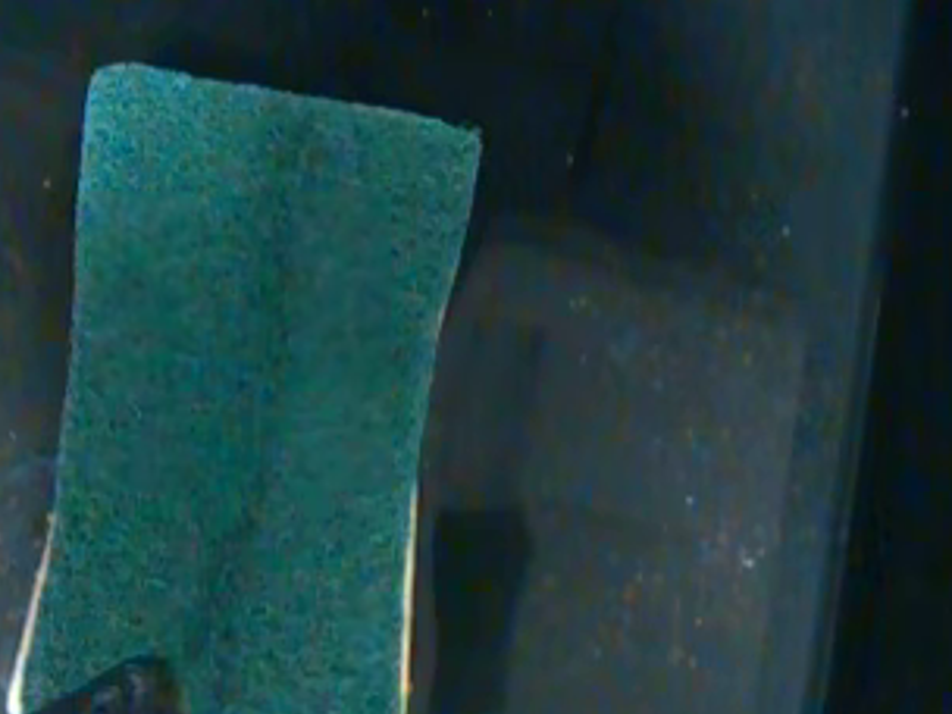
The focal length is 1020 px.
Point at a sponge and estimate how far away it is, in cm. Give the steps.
Pixel: (274, 201)
Opposite edges: (69, 385), (420, 430)
Size in pixels = √((420 − 69)² + (430 − 385)²) = 354 px
True size ≈ 4.7 cm
Depth = focal length × true size ÷ size in pixels = 1020 × 4.7 ÷ 354 = 13.5 cm
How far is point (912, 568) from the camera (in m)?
0.19
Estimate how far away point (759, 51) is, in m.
0.21
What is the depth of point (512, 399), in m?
0.18
